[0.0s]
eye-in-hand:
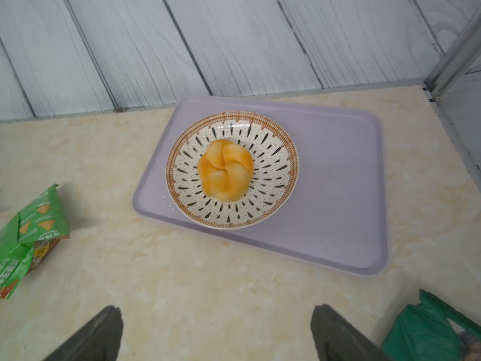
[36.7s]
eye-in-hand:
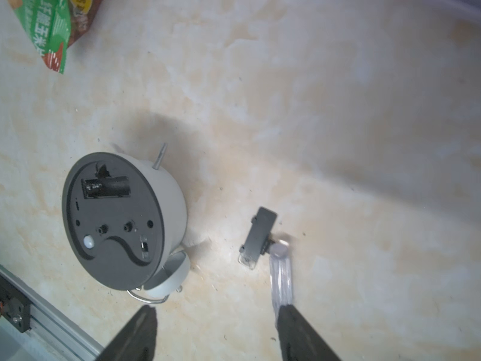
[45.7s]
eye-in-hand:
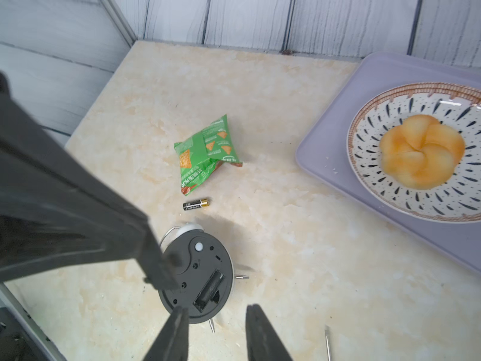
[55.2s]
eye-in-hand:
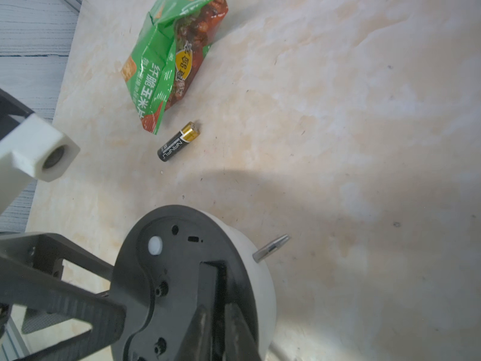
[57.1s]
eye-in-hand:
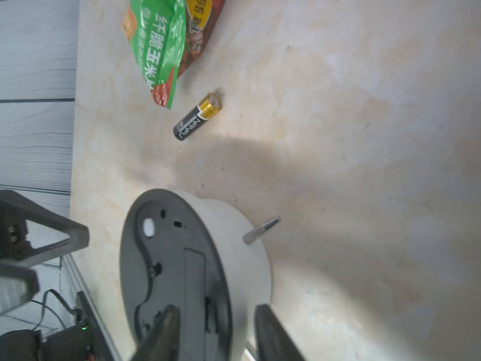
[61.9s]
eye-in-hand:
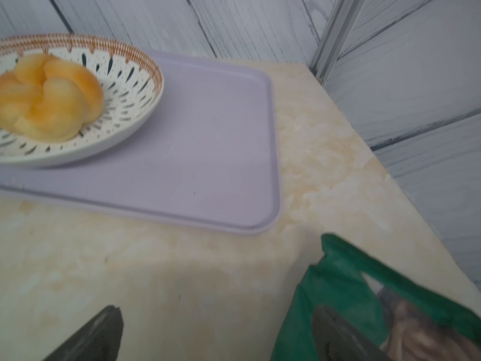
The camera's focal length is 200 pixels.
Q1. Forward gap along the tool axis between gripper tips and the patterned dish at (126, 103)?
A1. Along where the gripper points, the separation between its tips and the patterned dish at (126, 103) is 17.2 centimetres.

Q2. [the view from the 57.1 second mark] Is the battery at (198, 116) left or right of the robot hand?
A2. Aligning the TCP with the battery at (198, 116) requires a shift to the left.

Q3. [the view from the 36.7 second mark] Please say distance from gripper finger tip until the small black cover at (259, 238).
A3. The Euclidean distance from the gripper fingertips to the small black cover at (259, 238) is 9.5 centimetres.

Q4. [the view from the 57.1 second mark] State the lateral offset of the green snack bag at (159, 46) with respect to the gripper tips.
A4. To be in line with the green snack bag at (159, 46), the fingertips should slide 4.1 centimetres left.

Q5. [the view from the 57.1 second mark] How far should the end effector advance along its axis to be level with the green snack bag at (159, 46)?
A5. The green snack bag at (159, 46) lies ahead of the gripper tips, along the gripper axis, by 10.3 centimetres.

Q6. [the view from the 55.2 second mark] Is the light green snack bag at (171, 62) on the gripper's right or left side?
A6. Measured against the claw, the light green snack bag at (171, 62) lies left.

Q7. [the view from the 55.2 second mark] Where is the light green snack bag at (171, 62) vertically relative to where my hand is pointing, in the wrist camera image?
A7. Seen from the wrist camera, the light green snack bag at (171, 62) sits off the gripper axis vertically, at 10.3 centimetres up.

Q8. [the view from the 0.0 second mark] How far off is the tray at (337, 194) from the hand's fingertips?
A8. Straight-line range from the fingertips to the tray at (337, 194): 27.3 centimetres.

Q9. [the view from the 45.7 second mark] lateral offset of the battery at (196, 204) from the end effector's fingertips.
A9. Laterally, the battery at (196, 204) lies away from the gripper tips by 4.1 centimetres left.

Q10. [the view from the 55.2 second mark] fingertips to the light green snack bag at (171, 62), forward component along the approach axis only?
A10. Counting only the direction the gripper points, the light green snack bag at (171, 62) is ahead of the jaw tips by 13.7 centimetres.

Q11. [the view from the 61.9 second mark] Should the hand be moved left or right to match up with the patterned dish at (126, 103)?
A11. To bring the tool in line with the patterned dish at (126, 103), nudge it left.

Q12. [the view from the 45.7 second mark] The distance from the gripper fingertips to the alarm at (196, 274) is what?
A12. Measured at the fingertips, my distance to the alarm at (196, 274) is 20.4 centimetres.

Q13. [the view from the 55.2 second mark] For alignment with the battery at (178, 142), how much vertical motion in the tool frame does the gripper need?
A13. The vertical component of the battery at (178, 142)'s offset from the gripper axis, in the wrist image, is 4.0 centimetres up.

